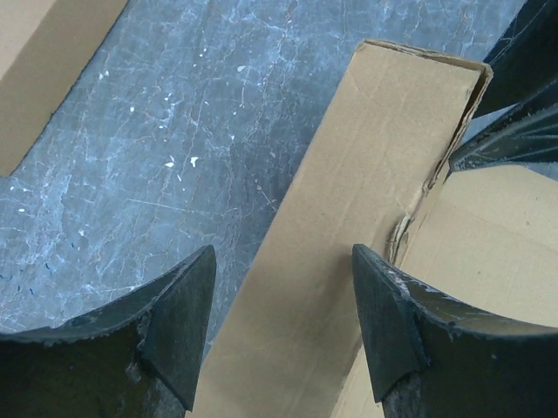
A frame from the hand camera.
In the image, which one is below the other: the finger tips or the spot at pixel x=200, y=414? the spot at pixel x=200, y=414
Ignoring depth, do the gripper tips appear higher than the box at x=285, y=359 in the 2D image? yes
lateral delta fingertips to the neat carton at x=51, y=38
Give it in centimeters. 21.7 cm to the left
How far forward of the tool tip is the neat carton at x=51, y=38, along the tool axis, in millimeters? 249 mm
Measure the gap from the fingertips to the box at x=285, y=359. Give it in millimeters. 46 mm
